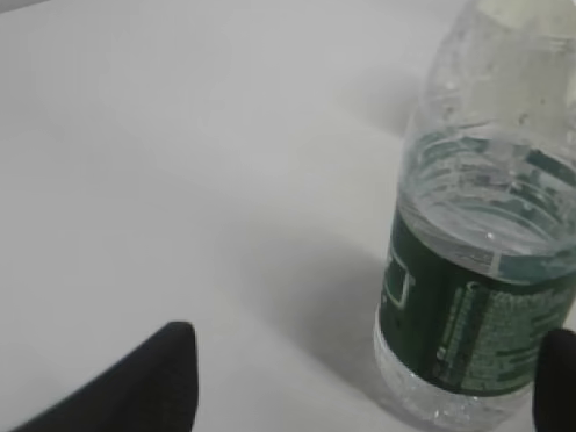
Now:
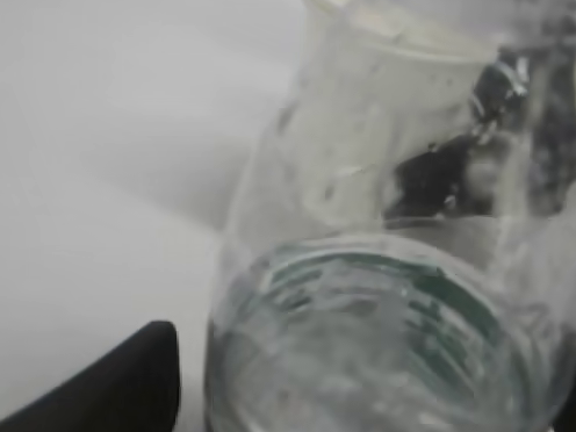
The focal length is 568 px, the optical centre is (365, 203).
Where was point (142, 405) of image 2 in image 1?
on the gripper
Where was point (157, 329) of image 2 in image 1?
on the gripper
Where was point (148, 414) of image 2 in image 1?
on the gripper
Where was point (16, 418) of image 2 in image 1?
on the gripper
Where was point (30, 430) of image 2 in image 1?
on the gripper
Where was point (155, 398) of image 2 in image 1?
on the gripper
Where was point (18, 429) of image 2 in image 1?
on the gripper
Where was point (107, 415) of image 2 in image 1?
on the gripper
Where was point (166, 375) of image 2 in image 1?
on the gripper
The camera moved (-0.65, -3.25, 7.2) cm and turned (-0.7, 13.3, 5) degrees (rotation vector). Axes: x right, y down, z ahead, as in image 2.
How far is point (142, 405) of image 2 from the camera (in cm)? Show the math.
Same point in image 1: it moves with the camera, so can't triangulate
Estimated depth: about 10.0 cm
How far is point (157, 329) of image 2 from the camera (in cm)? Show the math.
Same point in image 1: it moves with the camera, so can't triangulate
Estimated depth: about 11.0 cm
